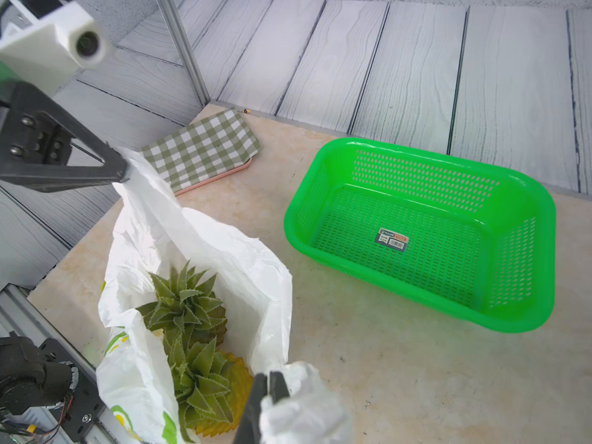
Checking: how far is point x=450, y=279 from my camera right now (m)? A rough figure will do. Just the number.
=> 0.45
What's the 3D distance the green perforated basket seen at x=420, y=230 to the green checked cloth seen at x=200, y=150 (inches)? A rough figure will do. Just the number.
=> 22
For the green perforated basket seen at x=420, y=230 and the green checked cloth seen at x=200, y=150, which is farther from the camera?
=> green checked cloth
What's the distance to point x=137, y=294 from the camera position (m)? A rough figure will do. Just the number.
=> 0.24
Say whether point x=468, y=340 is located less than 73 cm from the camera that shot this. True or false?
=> True
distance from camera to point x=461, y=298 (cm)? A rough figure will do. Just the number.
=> 43
